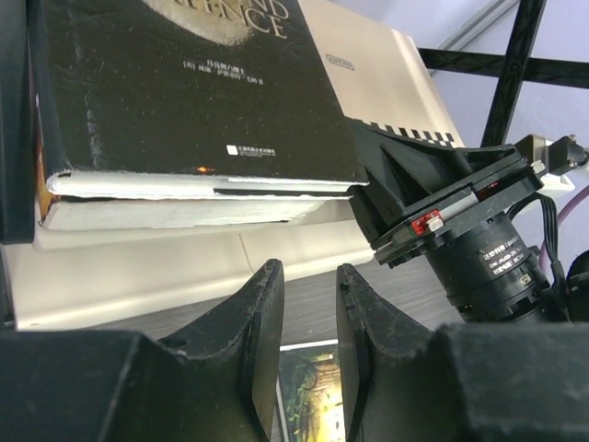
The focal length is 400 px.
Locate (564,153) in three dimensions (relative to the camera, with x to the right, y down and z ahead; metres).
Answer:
(0.181, -0.045, 0.254)

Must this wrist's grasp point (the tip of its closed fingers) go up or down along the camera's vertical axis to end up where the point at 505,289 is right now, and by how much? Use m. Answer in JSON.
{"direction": "down", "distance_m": 0.021}

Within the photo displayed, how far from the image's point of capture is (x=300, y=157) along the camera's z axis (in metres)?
0.19

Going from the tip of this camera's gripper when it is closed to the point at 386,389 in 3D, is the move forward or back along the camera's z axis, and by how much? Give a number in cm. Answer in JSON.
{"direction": "back", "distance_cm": 10.0}

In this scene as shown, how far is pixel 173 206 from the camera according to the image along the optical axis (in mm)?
180

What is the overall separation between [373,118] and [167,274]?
0.841ft

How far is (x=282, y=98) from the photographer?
0.671 ft

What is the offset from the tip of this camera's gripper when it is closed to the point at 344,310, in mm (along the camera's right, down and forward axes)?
(7, 3, -52)

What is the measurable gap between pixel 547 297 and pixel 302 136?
0.17 meters

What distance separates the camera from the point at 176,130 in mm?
157

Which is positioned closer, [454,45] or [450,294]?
[450,294]

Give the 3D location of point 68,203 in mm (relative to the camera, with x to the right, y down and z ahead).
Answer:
(-85, -6, 155)

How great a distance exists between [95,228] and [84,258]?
0.720 feet

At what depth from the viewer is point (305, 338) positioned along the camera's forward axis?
0.50 m

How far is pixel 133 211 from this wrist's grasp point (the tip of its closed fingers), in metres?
0.08

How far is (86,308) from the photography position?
35.3cm

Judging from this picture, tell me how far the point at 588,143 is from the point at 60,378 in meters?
0.73

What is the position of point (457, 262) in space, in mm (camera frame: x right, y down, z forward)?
(97, 25, 229)

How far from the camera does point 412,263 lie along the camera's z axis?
27.74 inches

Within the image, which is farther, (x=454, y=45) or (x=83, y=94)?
(x=454, y=45)

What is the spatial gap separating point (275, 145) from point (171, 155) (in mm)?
52

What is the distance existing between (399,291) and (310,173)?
0.51 metres

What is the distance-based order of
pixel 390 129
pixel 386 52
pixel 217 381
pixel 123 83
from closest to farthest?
pixel 217 381 < pixel 123 83 < pixel 390 129 < pixel 386 52

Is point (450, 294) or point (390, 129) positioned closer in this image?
point (450, 294)

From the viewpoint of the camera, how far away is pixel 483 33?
687 millimetres

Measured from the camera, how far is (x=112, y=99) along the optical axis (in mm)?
147

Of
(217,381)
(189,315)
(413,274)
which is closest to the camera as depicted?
(217,381)
